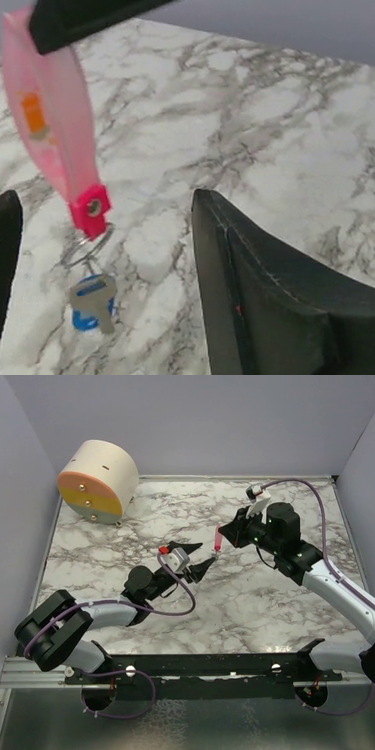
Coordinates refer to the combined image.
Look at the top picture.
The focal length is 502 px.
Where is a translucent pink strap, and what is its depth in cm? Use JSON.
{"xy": [53, 112], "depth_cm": 17.9}
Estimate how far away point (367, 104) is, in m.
0.564
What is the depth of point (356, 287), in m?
0.076
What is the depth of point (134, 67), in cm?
68.4
